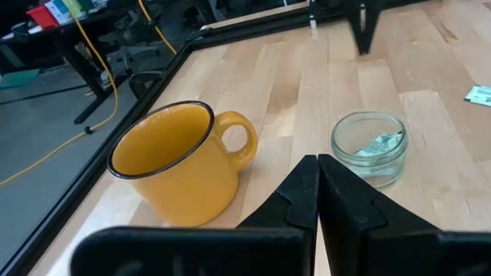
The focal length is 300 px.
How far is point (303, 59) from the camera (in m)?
0.57
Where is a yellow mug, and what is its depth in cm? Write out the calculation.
Position in the image: (202, 165)
Edges: (146, 201), (228, 112)
Size in pixels = sqrt((228 - 146)**2 + (201 - 112)**2) = 121 px
Real size ~ 12.1 cm
Depth = focal length * real size / size in pixels = 300 * 12.1 / 121 = 30.0 cm
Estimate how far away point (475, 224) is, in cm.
25.2
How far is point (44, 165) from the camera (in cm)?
226.1
